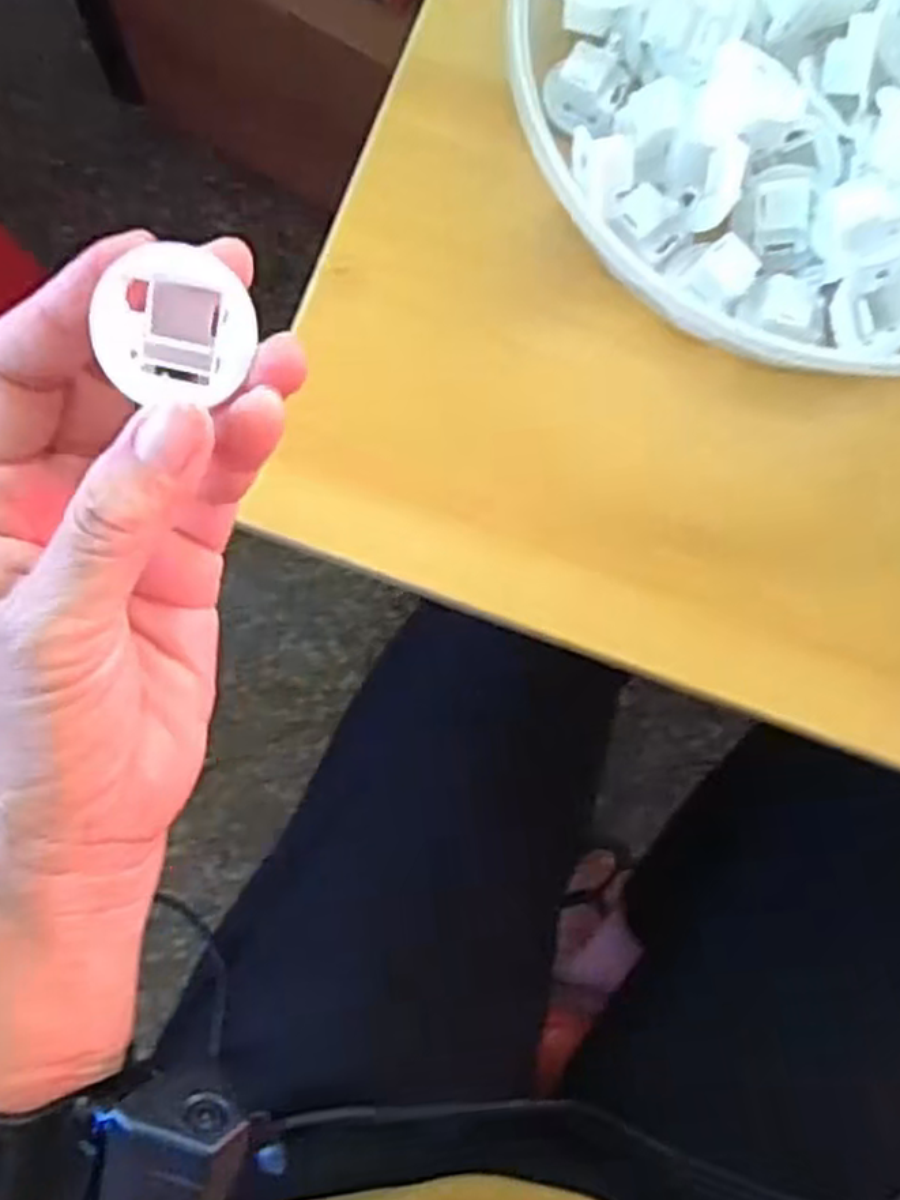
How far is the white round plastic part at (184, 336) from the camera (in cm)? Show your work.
Edges: (87, 328), (259, 328)
Actual size ≈ 3.6 cm
Size in pixels = 259 - 87 = 172 px
Focal length ≈ 940 px
Distance from the camera = focal length × actual size / size in pixels = 940 × 3.6 / 172 = 19.7 cm
